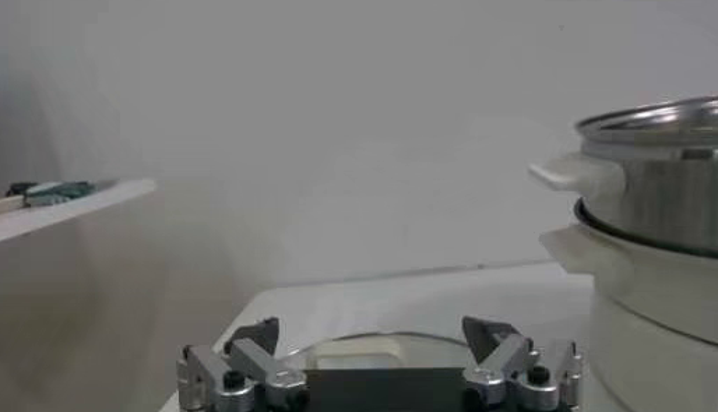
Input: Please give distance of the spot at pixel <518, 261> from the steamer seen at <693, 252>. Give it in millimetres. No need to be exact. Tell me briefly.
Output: Somewhere around 429 millimetres.
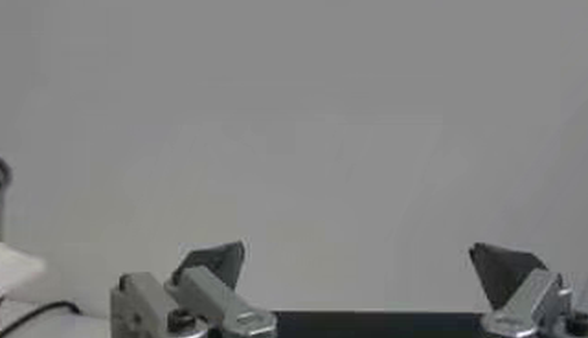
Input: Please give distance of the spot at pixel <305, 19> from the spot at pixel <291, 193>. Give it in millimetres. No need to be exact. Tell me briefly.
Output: Somewhere around 170 millimetres.
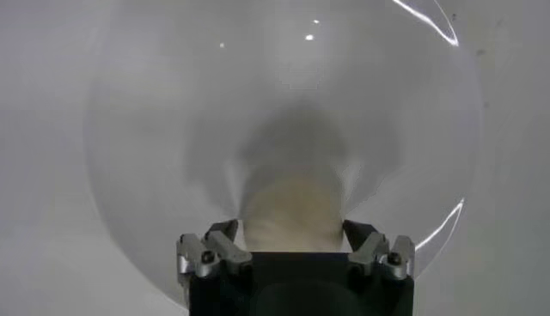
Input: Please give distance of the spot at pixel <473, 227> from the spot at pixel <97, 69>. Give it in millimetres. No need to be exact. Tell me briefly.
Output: Somewhere around 362 millimetres.
